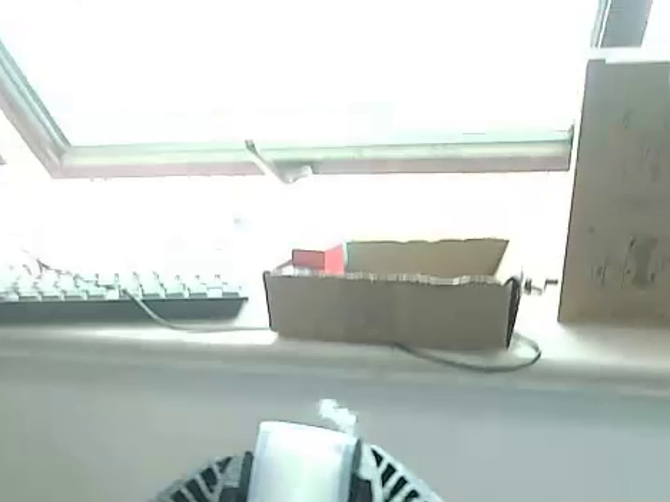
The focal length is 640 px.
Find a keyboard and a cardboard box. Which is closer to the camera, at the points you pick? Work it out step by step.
Keyboard: pixel (13, 295), depth ≈ 64.0 cm
Cardboard box: pixel (427, 295), depth ≈ 46.1 cm
Depths: 46.1 < 64.0
Closer to the camera: cardboard box
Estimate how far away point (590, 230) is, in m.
0.472
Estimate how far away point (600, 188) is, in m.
0.461
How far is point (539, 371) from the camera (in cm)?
46.9
